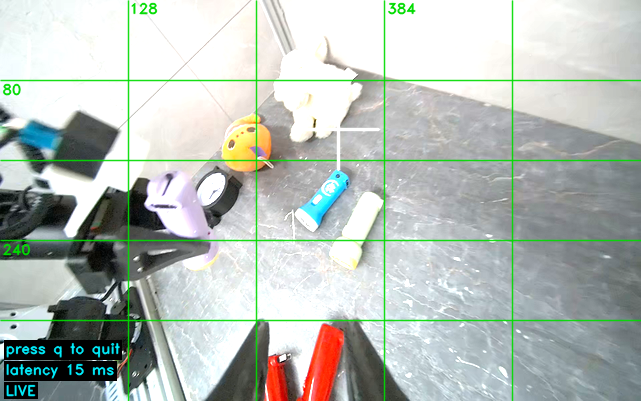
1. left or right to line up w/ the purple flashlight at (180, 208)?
left
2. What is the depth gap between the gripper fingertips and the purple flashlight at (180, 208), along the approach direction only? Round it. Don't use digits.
eleven centimetres
